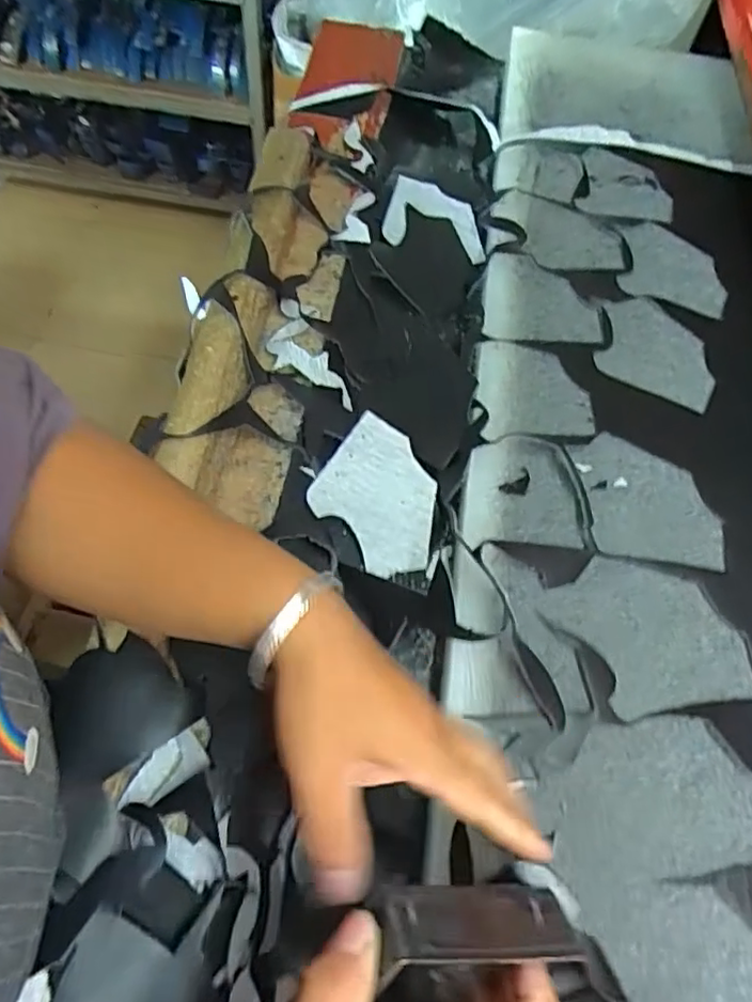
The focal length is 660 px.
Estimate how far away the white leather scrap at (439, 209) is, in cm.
69.8
